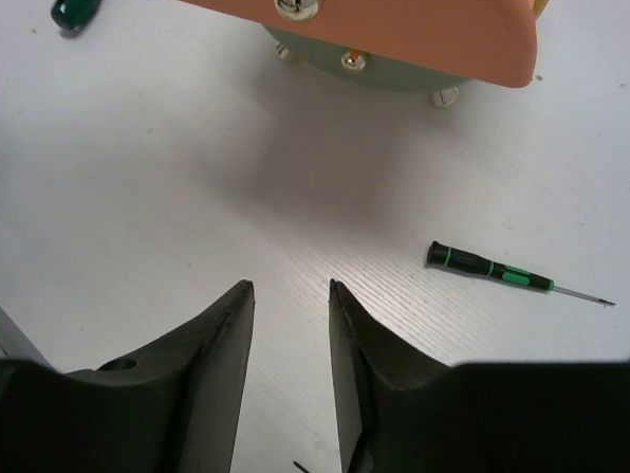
Can you tell how far the spot at column 543, row 349 is from the camera? Use mm. Number only. -> 315
I'm trying to figure out if the spot at column 227, row 394 or the spot at column 42, row 453 is closer to the camera. Which? -> spot at column 42, row 453
Check which of the spot at column 508, row 444 and the spot at column 270, row 8 is farther from the camera. -> spot at column 270, row 8
how far the spot at column 42, row 453 from the spot at column 393, row 194
Use mm. Number only. -> 345
Depth estimate for the spot at column 309, row 155, please. Use mm. Number only. -> 381
